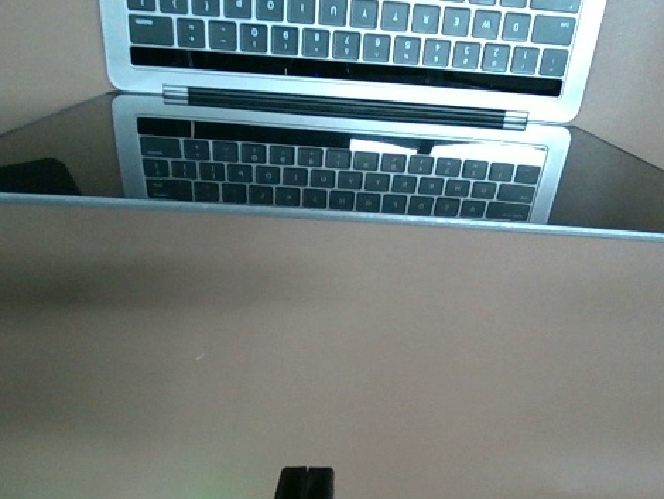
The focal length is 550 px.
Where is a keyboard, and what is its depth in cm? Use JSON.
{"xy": [461, 10], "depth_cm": 32.8}
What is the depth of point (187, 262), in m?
0.399
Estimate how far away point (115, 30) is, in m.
0.325
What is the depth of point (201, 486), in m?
0.499
